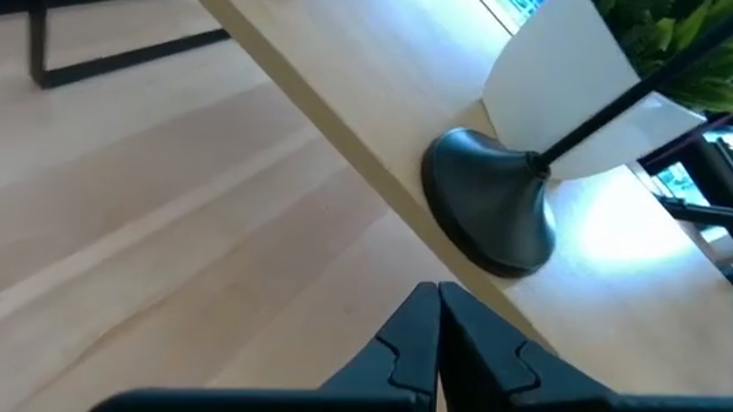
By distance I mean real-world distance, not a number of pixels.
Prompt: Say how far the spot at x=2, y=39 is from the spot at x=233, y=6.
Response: 18.6 centimetres

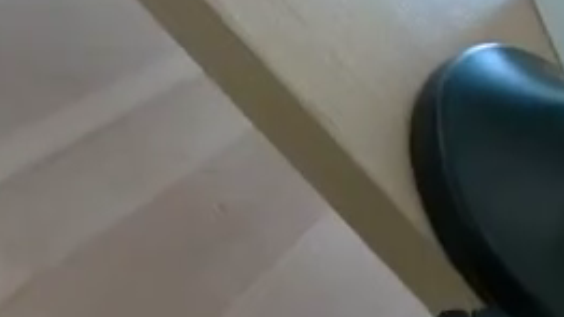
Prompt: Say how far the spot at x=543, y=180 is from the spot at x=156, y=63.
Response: 20.9 centimetres

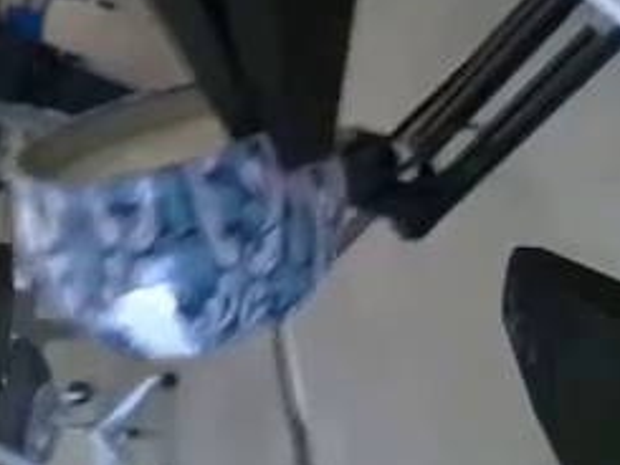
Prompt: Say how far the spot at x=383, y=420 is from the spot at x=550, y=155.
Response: 72.8 centimetres

